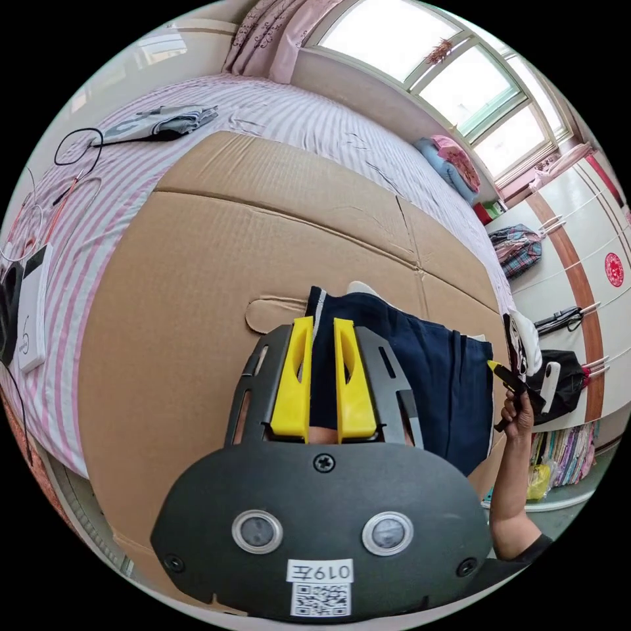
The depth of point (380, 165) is 57 cm.
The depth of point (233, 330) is 18 cm.
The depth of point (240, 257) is 21 cm.
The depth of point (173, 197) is 19 cm.
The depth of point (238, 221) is 22 cm.
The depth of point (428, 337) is 28 cm.
